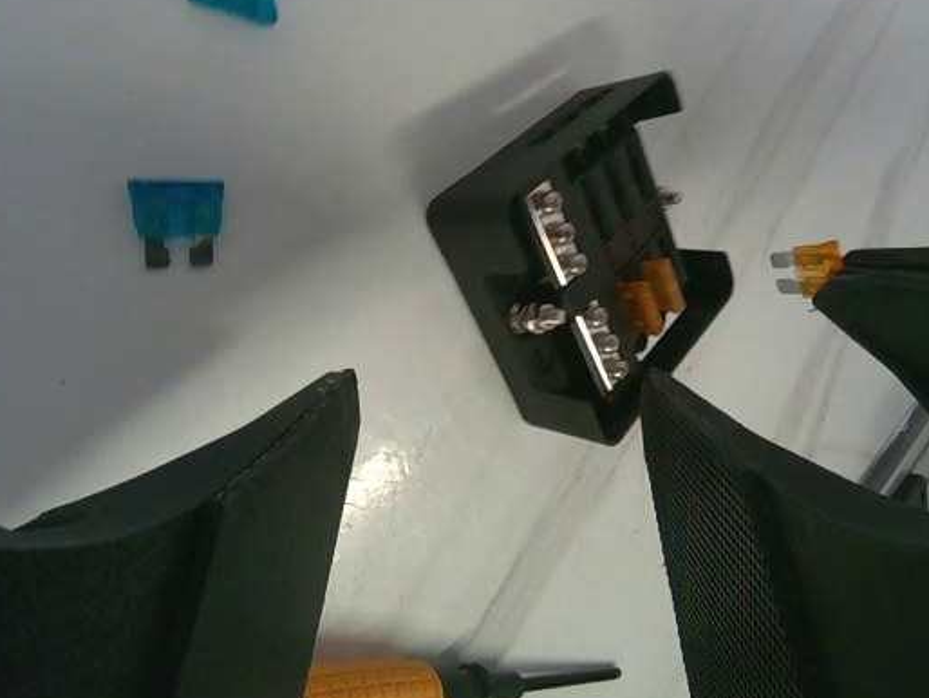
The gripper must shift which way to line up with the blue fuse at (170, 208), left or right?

Left, I think.

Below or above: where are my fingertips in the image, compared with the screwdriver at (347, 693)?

The fingertips appear above the screwdriver at (347, 693) in the image.

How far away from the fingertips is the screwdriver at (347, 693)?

roughly 0.084 m

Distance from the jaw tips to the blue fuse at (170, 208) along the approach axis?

Around 0.029 m to go.

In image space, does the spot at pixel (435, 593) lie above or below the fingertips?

In the shot, the spot at pixel (435, 593) is below the fingertips.

